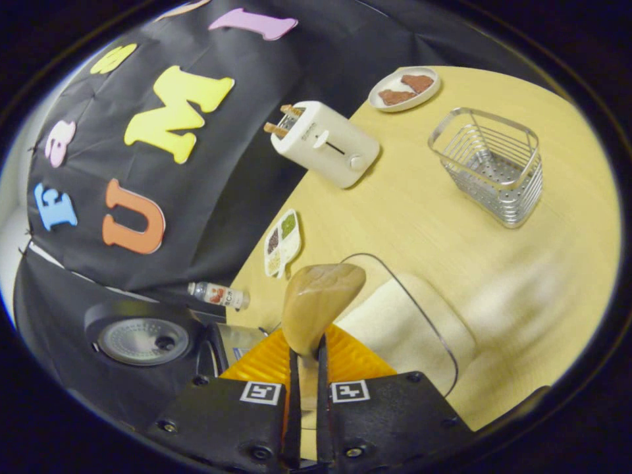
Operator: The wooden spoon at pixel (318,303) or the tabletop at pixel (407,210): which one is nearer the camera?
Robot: It looks like the wooden spoon is nearer.
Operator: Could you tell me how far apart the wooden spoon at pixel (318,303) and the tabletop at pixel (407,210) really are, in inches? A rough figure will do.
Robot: ~10 inches
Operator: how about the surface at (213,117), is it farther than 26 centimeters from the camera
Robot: Yes
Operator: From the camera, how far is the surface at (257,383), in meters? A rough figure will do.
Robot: It's roughly 0.06 meters from the lens.
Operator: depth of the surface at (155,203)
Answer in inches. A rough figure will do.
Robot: About 24 inches.
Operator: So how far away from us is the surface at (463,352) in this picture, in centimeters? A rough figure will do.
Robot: Roughly 15 centimeters from the viewpoint.
